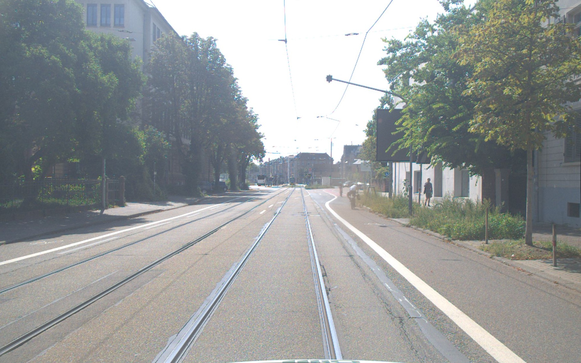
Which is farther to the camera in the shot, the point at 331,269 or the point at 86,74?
the point at 86,74

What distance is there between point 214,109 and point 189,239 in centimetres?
3519

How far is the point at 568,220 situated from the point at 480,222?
15.7 feet

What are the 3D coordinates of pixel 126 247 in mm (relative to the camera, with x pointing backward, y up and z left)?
(-11382, -1541, 3929)

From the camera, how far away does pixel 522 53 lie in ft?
38.7

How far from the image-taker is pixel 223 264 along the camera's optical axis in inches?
365

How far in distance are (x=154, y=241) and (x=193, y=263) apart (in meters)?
3.74

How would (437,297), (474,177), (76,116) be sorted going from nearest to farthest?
(437,297), (76,116), (474,177)

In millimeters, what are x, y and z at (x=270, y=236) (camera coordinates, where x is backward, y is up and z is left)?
(-14112, -1588, 731)

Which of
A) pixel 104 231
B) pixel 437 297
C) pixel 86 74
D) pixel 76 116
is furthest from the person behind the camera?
pixel 86 74

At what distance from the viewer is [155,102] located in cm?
4670

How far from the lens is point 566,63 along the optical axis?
1154cm

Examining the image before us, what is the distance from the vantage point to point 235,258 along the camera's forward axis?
10068 millimetres

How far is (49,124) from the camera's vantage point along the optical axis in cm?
1805

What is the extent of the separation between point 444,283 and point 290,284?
2439 mm

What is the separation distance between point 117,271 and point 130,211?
17.6m

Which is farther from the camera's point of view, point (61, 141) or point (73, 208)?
point (73, 208)

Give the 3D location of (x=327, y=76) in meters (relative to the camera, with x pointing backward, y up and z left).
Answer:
(-23.23, 4.65, -1.55)

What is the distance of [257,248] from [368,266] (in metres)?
3.21

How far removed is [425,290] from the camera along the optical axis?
7.13 m

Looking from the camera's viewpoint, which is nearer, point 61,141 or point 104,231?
point 104,231

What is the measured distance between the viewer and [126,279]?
782cm

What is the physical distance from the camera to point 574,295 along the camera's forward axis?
7.16m
